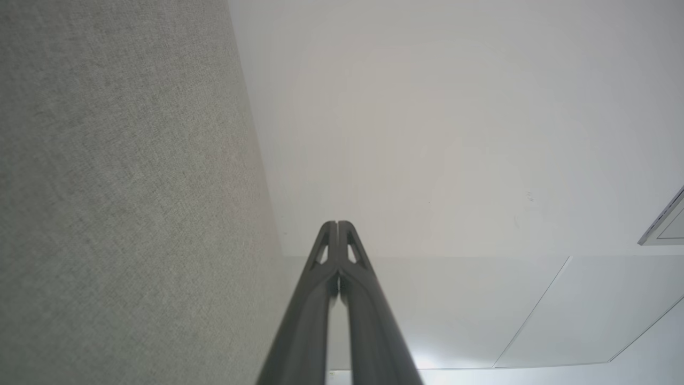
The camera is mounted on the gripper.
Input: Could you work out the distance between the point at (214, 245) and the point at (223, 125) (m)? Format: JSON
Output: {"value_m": 0.122}
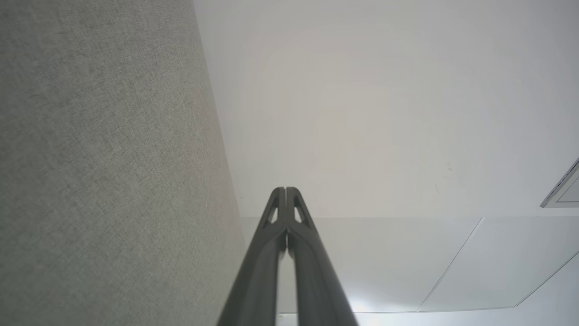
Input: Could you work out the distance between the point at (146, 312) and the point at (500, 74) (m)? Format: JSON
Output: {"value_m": 0.669}
